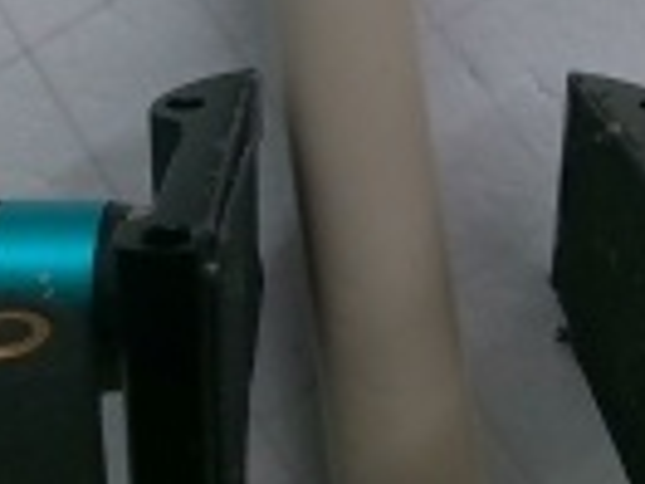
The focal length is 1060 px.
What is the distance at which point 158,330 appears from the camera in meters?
0.07

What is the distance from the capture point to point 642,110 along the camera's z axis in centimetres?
8.7

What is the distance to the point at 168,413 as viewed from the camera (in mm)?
73

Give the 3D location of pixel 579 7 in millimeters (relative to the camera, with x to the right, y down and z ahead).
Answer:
(29, -26, 117)

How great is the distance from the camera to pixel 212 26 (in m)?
0.12

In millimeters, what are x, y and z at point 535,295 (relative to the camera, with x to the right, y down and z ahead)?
(22, 5, 112)

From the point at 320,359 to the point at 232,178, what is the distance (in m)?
0.02

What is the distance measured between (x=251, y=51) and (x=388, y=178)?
0.083 ft

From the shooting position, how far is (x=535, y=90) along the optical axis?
11.5 cm

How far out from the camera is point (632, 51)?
116 mm

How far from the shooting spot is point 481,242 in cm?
11.3

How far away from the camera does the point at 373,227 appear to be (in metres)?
0.10

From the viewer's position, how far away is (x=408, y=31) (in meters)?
0.12

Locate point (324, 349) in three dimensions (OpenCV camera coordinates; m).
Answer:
(0.000, 0.009, 0.095)

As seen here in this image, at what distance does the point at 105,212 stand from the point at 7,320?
0.044 ft

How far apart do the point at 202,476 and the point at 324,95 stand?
4.4 cm
